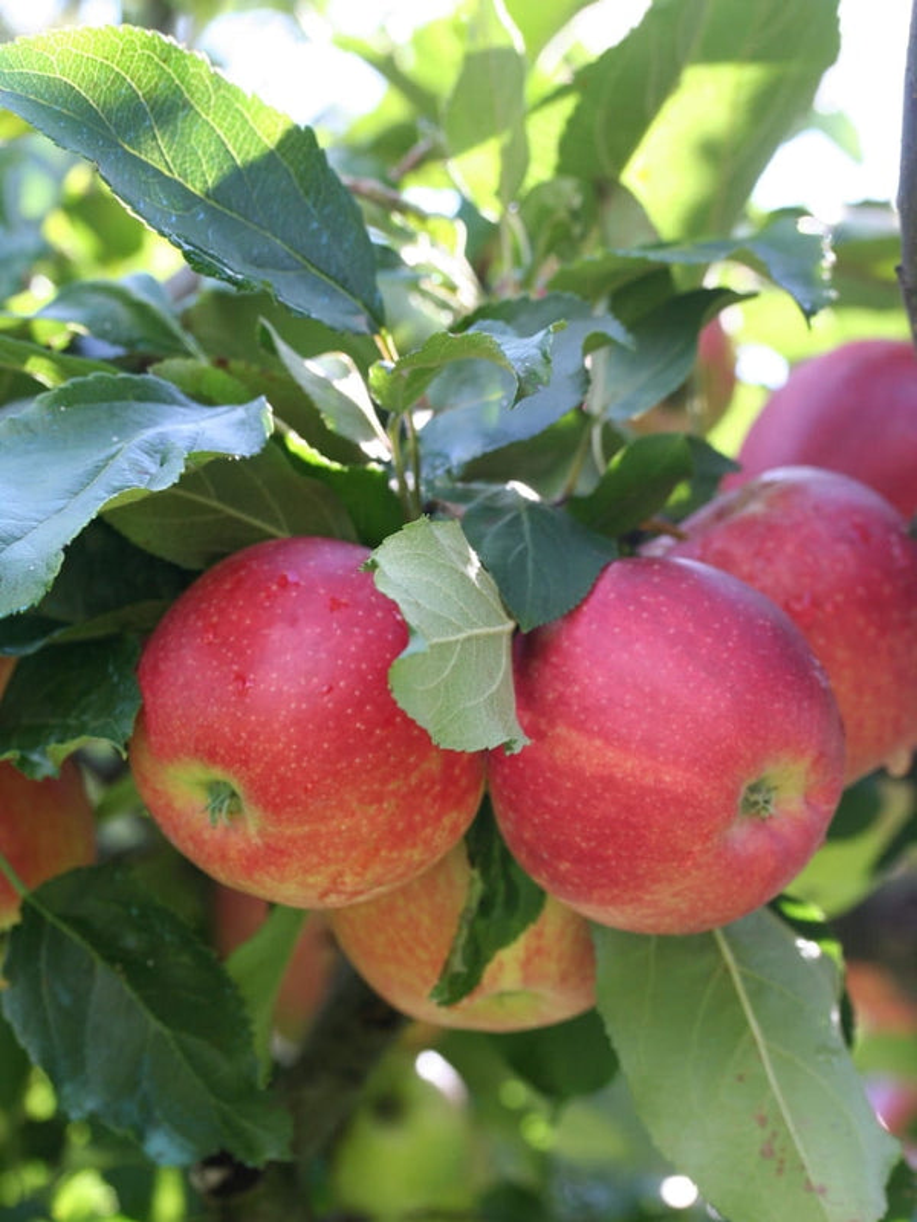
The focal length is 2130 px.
Question: Width of the red apple at 670,752 please.
Answer: about 74 mm

Question: What's the depth to the green leaf at 757,249?
Answer: about 485 mm

Question: Can you tell how far the red apple at 670,752 is from the camera?
Answer: about 420 mm

